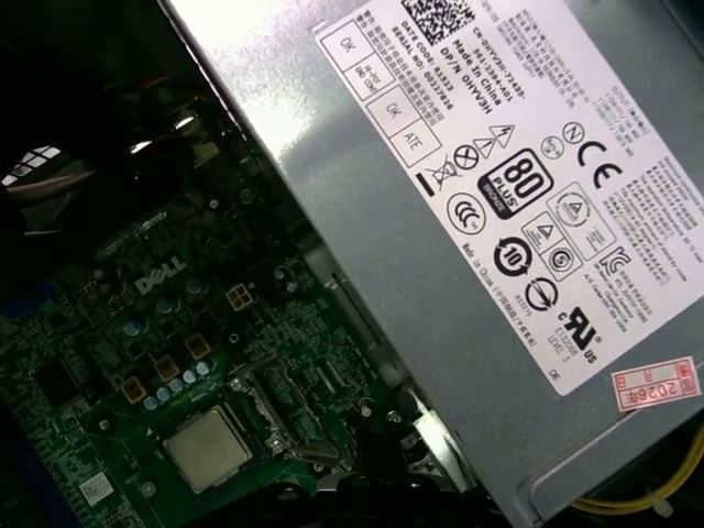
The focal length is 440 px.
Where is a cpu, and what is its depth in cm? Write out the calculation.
Pixel: (206, 449)
Edges: (190, 419), (227, 479)
Apparent size = √((227 - 190)² + (479 - 419)²) = 70 px
Actual size ≈ 3.4 cm
Depth = focal length × actual size / apparent size = 440 × 3.4 / 70 = 21.4 cm
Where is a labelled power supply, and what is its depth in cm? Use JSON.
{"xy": [463, 187], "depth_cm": 7.7}
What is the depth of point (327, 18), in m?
0.078
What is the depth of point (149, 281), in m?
0.215
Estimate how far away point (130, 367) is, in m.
0.212
